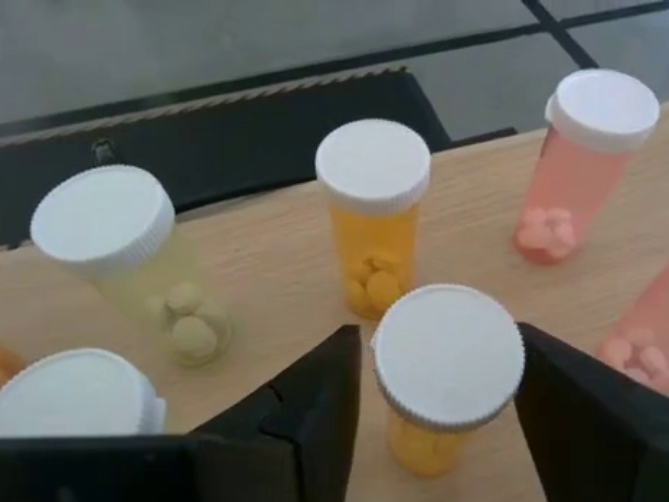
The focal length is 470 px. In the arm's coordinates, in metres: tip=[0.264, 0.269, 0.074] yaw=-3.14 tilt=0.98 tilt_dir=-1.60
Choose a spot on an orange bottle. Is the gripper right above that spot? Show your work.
Orange bottle: at (446, 377)
Spot straight below the gripper: (434, 345)
Error right in the picture ≈ -0.002 m
Error up in the picture ≈ -0.018 m
Picture right, in the arm's axes = (cos(yaw), sin(yaw)) = (cos(-3.14), sin(-3.14)) = (-1.000, -0.002)
Picture up, in the arm's axes = (-sin(yaw), cos(yaw)) = (0.002, -1.000)
Move = error right * picture right + error up * picture up = -0.002 * (-1.000, -0.002) + (-0.018) * (0.002, -1.000) = (0.002, 0.018) m
New position = tip + move = (0.264, 0.269) + (0.002, 0.018) = (0.266, 0.287) m
Distance to move = sqrt(0.002^2 + 0.018^2) = 0.018 m
Lined up (within 0.02 m)? 0.018 < 0.02, so yes
